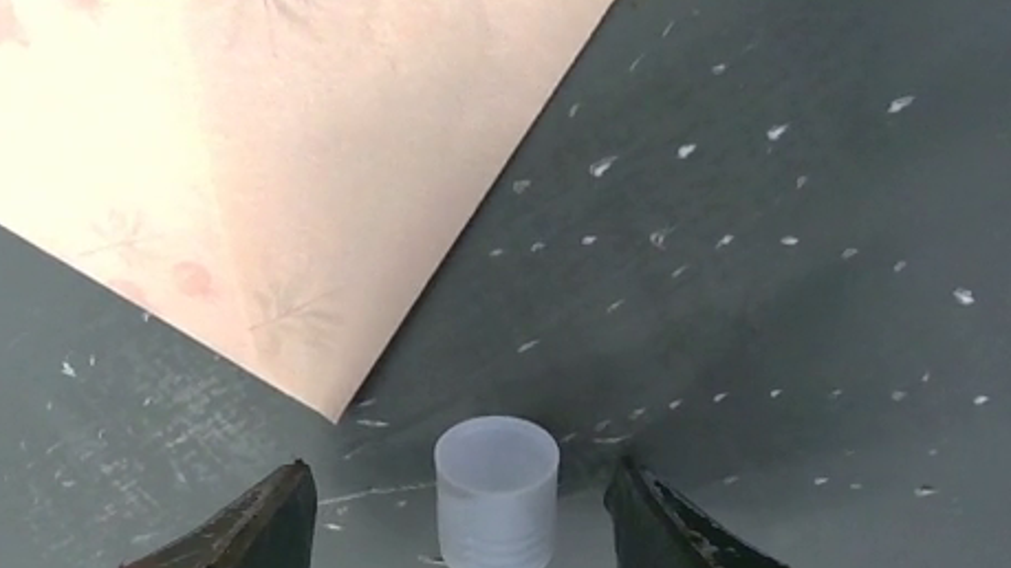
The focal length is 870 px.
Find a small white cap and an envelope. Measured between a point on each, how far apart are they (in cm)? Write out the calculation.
Small white cap: pixel (498, 463), depth ≈ 13.8 cm
Envelope: pixel (234, 67), depth ≈ 12.0 cm
Offset across the image ≈ 6.8 cm
Depth offset = 13.8 − 12.0 = 1.8 cm
Distance = √(offset across the image² + depth offset²) = √(6.8² + 1.8²) = 7.0 cm
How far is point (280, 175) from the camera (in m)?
0.128
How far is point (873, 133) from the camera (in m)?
0.113
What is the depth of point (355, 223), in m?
0.130
